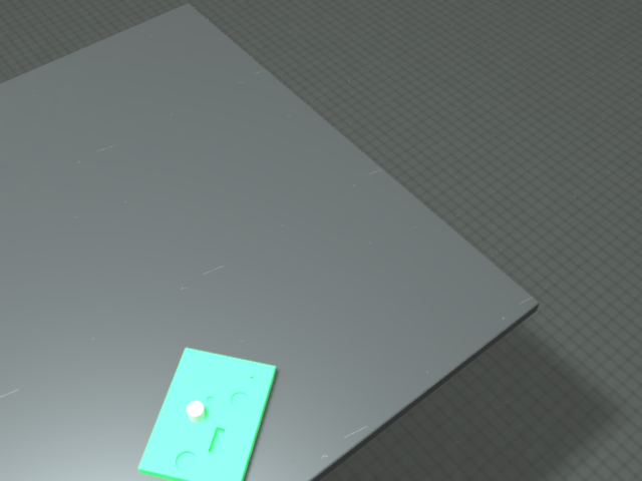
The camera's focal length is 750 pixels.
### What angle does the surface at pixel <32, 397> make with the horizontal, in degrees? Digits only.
0

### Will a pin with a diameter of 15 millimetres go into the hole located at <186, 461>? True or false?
true

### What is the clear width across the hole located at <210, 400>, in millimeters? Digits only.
12

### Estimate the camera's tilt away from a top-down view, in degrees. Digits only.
38

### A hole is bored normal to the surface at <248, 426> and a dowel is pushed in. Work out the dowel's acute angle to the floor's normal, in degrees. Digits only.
0

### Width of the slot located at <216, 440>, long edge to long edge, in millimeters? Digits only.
14

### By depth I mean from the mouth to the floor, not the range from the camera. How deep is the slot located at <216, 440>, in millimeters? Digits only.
11

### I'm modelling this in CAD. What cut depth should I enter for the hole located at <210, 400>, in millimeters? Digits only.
3

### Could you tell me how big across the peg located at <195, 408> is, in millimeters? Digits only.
24

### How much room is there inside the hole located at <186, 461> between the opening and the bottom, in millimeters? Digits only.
6

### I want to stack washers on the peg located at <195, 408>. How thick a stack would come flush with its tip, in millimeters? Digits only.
21

